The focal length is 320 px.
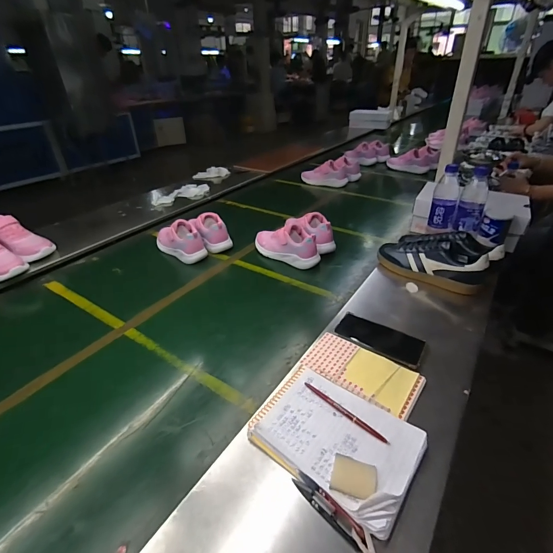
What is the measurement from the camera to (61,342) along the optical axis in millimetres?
1007

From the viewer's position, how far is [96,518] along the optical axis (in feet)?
1.383

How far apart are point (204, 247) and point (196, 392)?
489 mm

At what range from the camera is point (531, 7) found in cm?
196.0

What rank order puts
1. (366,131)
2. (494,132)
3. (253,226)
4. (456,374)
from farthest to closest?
(366,131), (494,132), (253,226), (456,374)

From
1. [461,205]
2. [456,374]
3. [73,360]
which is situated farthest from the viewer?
[461,205]

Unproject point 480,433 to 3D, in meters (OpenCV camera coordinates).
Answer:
(0.706, 0.544, 1.119)

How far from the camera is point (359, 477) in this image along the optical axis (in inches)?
16.16

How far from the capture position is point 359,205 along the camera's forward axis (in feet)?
4.537

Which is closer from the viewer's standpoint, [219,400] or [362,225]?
[219,400]

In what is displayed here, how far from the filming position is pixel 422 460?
436mm

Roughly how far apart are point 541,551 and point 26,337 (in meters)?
1.577

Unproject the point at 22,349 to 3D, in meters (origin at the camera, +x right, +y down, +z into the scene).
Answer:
(-0.741, 0.212, 0.945)

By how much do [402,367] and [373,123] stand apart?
7.579 feet

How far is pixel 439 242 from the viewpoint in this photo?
0.758 m

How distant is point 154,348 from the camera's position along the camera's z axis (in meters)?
0.658

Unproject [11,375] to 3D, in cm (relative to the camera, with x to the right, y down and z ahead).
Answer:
(-76.1, 28.3, 92.8)

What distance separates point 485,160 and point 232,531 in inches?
48.76

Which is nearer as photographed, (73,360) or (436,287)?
(73,360)

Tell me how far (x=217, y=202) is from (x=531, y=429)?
1.422 m

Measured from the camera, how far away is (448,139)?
1000 millimetres

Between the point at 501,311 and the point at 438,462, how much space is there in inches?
55.97

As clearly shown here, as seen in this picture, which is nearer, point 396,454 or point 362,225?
point 396,454
